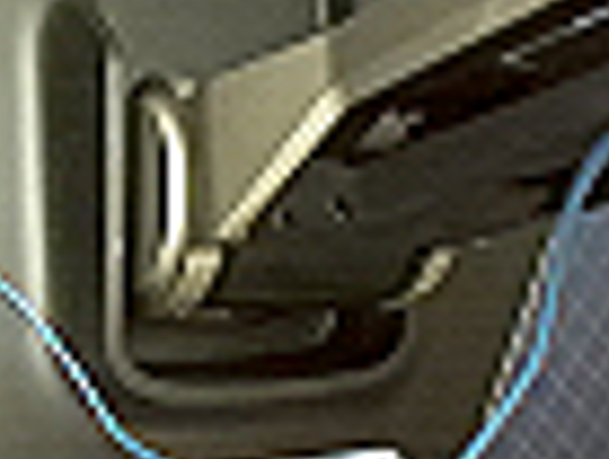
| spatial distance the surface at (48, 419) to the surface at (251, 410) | 12.6 cm |
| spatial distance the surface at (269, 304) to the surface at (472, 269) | 20.9 cm |
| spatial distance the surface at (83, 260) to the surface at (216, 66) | 18.8 cm |
